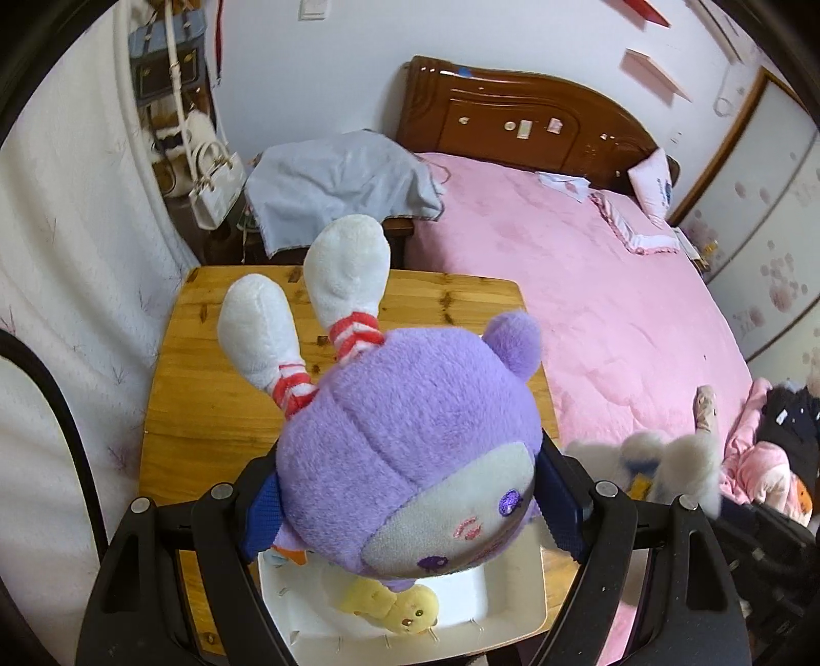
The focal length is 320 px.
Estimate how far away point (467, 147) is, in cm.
102.1
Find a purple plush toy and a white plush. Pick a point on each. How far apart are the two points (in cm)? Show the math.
Purple plush toy: pixel (405, 461), depth: about 7.0 cm
White plush: pixel (346, 283), depth: about 8.4 cm
Difference in the image plane: about 4.7 cm
Depth difference = 8.4 - 7.0 = 1.4 cm
Total distance = sqrt(difference in the image plane^2 + depth difference^2) = sqrt(4.7^2 + 1.4^2) = 4.9 cm
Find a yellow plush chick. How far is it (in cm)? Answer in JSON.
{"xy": [411, 611], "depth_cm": 24.9}
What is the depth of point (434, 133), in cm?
94.5
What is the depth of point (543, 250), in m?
0.877
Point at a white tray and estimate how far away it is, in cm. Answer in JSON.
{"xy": [493, 604], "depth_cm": 30.5}
